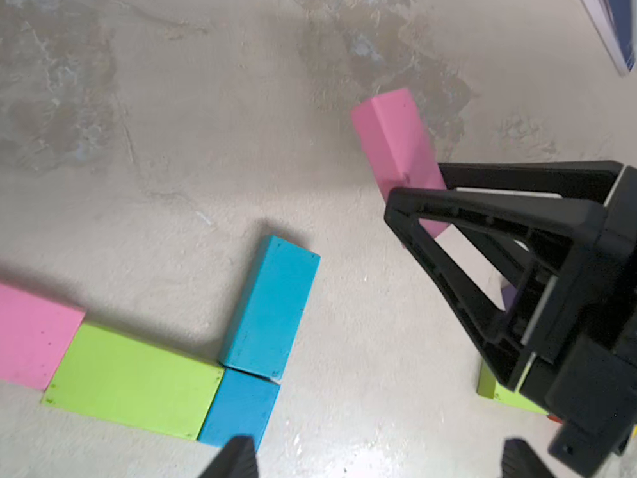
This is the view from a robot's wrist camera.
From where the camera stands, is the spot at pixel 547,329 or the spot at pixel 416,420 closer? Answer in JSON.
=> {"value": "spot at pixel 547,329"}
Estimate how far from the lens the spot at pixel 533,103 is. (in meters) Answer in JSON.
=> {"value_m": 0.321}
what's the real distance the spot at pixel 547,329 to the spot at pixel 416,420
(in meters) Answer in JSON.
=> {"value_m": 0.145}
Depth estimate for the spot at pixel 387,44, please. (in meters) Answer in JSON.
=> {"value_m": 0.263}
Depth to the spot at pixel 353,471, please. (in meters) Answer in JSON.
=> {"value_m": 0.238}
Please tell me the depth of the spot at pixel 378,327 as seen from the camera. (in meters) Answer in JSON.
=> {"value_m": 0.249}
